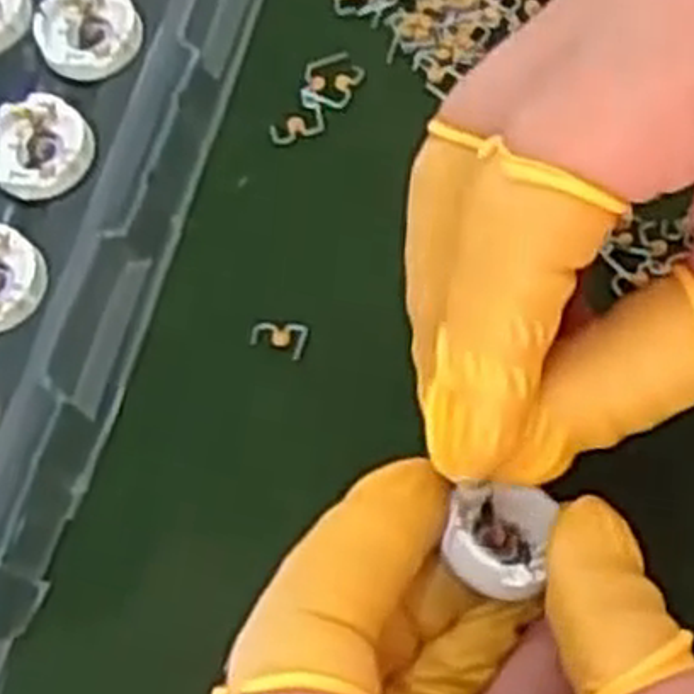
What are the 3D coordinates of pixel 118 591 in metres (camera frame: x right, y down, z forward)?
(-0.046, 0.049, 0.266)

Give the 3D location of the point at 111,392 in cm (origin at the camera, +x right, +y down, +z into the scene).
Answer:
(-4.9, 1.0, 27.8)

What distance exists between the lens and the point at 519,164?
17.8 centimetres

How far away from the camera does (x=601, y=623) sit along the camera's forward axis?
0.632 ft

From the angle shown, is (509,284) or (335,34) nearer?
(509,284)

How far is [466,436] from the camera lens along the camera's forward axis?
0.195 meters

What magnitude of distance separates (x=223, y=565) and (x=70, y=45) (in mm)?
124

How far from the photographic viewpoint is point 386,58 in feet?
0.996

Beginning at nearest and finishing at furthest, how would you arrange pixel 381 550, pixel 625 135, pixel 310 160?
pixel 625 135, pixel 381 550, pixel 310 160

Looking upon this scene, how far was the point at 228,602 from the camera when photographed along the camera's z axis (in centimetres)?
26.6

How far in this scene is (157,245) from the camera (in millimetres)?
286

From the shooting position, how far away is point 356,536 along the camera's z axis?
7.75 inches

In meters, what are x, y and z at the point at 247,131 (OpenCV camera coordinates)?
(-0.022, -0.049, 0.300)

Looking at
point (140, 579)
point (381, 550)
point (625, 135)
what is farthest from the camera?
point (140, 579)

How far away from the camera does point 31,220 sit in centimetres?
29.1

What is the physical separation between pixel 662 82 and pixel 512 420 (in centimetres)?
5.4

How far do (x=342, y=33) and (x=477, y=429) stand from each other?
0.144 metres

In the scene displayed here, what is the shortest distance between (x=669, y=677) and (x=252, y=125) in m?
0.166

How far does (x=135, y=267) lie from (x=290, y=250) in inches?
1.30

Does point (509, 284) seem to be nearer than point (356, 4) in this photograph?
Yes

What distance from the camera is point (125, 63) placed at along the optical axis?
0.989ft

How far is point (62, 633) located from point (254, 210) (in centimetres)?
9.9

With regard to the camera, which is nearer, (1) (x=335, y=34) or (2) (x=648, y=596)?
(2) (x=648, y=596)
